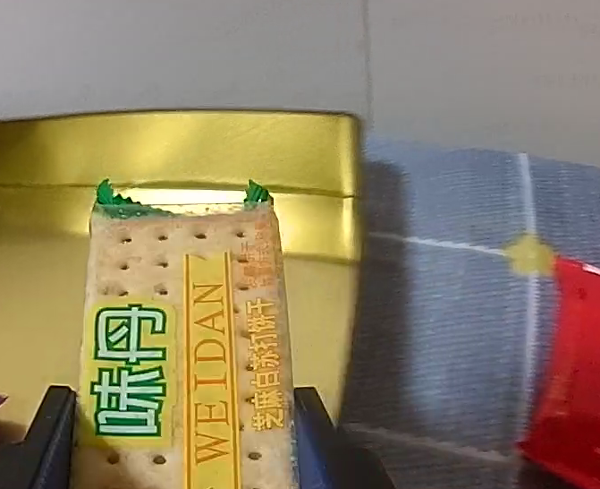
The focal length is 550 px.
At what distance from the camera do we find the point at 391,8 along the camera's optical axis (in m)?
0.319

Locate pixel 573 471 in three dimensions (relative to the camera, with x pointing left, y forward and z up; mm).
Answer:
(-100, 164, -76)

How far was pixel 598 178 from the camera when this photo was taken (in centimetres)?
29.1

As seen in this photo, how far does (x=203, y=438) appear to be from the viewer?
102 millimetres

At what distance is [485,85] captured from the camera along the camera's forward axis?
33.5 centimetres

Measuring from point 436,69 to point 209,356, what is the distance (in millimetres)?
285

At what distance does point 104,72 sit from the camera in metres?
0.401

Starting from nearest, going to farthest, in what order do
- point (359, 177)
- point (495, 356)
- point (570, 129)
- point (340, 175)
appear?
1. point (495, 356)
2. point (359, 177)
3. point (340, 175)
4. point (570, 129)

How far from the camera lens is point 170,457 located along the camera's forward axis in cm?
9.9

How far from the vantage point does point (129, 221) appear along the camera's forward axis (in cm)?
13.3

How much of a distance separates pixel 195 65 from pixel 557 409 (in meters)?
0.323

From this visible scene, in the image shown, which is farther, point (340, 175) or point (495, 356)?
point (340, 175)

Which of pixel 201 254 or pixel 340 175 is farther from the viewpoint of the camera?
pixel 340 175

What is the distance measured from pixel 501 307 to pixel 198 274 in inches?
6.12

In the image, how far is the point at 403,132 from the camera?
37.6cm

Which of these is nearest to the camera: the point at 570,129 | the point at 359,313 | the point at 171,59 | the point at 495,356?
the point at 495,356

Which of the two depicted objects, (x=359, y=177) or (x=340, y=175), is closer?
(x=359, y=177)

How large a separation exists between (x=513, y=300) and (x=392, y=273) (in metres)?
0.058

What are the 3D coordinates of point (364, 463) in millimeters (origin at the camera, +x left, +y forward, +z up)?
(-12, 89, -37)

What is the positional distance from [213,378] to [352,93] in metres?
0.292

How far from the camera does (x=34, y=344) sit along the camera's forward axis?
231 millimetres

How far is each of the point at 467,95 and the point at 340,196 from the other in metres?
0.131

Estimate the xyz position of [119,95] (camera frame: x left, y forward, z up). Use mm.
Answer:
(141, 413, 121)
